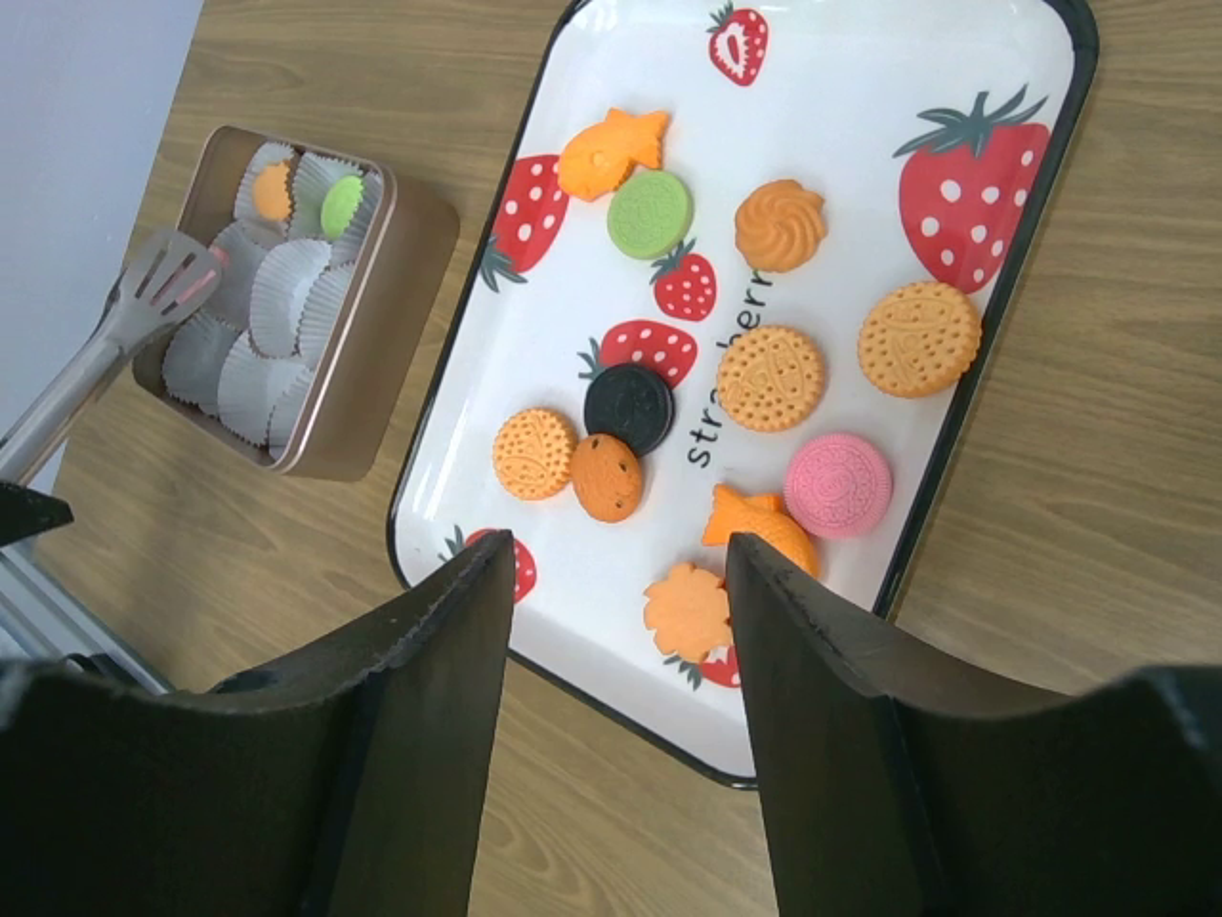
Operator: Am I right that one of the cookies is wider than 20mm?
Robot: yes
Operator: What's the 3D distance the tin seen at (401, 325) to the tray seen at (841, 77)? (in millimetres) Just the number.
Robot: 263
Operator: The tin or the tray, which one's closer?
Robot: tray
